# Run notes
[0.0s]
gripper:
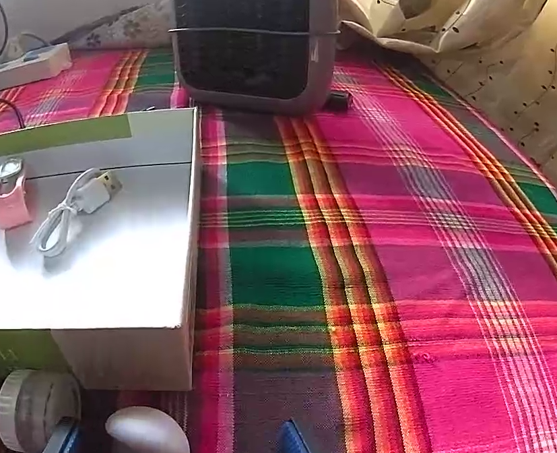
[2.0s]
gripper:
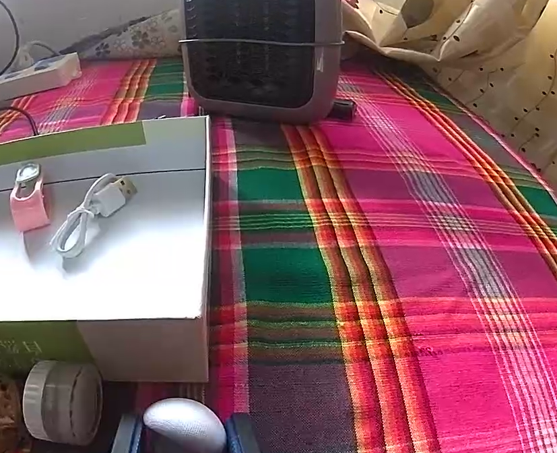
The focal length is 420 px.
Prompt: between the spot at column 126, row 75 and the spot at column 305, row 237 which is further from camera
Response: the spot at column 126, row 75

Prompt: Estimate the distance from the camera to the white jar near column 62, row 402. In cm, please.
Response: 10.0 centimetres

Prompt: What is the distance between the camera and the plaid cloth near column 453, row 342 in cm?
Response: 16.0 centimetres

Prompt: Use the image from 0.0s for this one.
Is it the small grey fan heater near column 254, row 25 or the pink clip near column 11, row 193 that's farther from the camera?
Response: the small grey fan heater

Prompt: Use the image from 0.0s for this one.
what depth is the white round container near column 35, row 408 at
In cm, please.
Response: 9.2 centimetres

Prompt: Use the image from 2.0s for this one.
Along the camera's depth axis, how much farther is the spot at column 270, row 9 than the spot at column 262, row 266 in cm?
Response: 7.4 centimetres

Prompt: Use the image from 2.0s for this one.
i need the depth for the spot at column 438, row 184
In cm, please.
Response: 26.2 centimetres

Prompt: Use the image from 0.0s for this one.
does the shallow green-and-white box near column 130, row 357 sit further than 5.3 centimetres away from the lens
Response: yep

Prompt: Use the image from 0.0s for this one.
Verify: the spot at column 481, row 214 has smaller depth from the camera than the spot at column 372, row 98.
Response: yep

